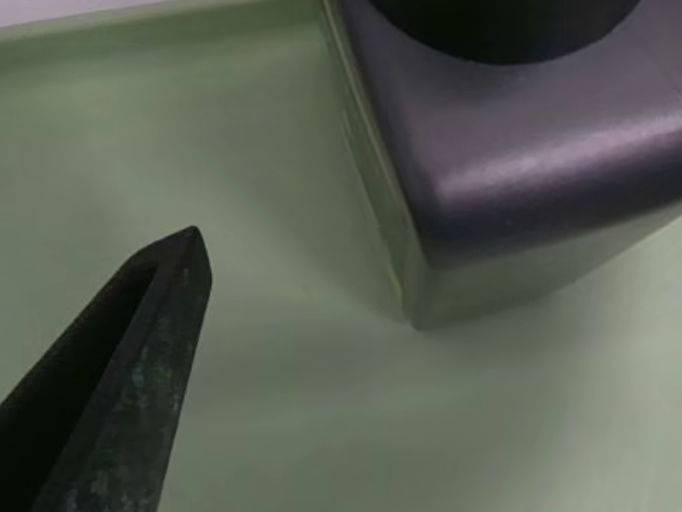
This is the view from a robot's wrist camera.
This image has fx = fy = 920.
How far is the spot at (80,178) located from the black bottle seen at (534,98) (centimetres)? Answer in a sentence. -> distance from the spot at (80,178) to the black bottle seen at (534,98) is roughly 12.7 centimetres
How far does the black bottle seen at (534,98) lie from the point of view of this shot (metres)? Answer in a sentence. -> From where the picture was taken, the black bottle seen at (534,98) is about 0.086 metres away.
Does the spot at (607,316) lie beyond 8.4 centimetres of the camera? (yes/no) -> yes
